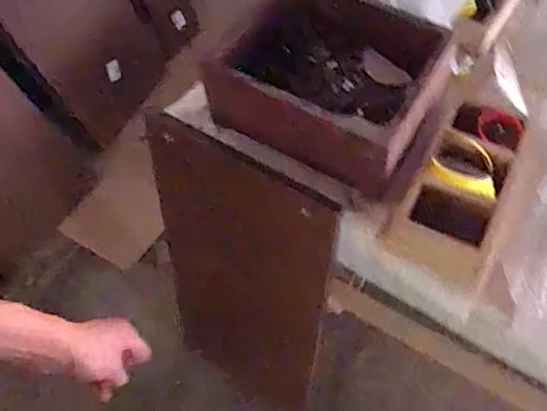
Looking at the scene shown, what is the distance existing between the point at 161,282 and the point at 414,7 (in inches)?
44.66

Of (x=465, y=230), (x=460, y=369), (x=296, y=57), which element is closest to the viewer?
(x=465, y=230)

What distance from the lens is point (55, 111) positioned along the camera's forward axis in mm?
1689

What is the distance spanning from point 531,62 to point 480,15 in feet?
0.415

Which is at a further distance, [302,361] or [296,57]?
[302,361]

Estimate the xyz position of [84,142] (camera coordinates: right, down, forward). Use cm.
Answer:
(-53.9, -19.1, 178.5)

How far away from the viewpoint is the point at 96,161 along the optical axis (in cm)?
178.7

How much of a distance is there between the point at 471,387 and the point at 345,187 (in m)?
0.845

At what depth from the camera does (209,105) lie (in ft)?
3.266

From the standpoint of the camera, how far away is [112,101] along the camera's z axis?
5.981ft

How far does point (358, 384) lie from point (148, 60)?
1145 mm

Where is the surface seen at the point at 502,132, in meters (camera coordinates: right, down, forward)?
(0.378, -0.119, 0.911)

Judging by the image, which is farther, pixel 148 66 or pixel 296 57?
pixel 148 66

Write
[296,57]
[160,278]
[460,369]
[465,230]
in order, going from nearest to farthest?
[465,230]
[296,57]
[460,369]
[160,278]

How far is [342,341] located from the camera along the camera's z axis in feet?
5.069

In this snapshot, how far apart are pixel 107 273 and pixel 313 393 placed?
0.671 m

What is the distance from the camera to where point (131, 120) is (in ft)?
6.123

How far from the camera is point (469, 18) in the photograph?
0.990 m

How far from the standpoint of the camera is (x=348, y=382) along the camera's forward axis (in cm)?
155.8

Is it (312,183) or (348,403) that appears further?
(348,403)

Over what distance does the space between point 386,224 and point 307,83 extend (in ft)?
0.957

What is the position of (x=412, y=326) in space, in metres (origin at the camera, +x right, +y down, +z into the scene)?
(0.358, 0.304, 1.495)

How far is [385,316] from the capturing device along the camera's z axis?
1495 mm
